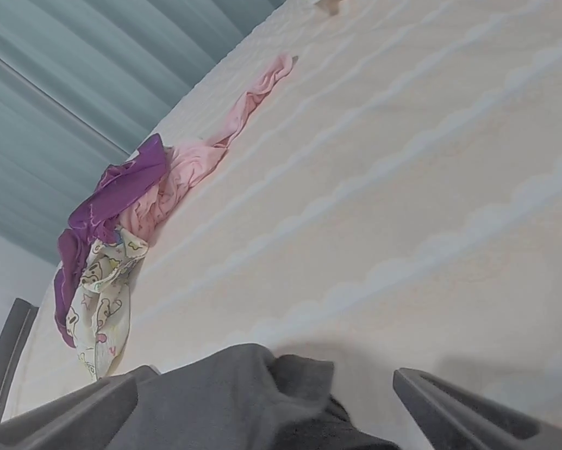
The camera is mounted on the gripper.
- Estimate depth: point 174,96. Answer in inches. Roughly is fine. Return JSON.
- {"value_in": 56}
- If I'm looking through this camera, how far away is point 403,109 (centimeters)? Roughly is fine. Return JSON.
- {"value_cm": 21}
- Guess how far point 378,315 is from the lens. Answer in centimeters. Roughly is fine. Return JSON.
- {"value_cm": 14}
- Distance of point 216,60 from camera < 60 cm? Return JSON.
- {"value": false}
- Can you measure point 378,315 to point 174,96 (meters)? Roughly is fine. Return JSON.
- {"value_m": 1.61}
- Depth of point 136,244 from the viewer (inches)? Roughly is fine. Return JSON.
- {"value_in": 15}
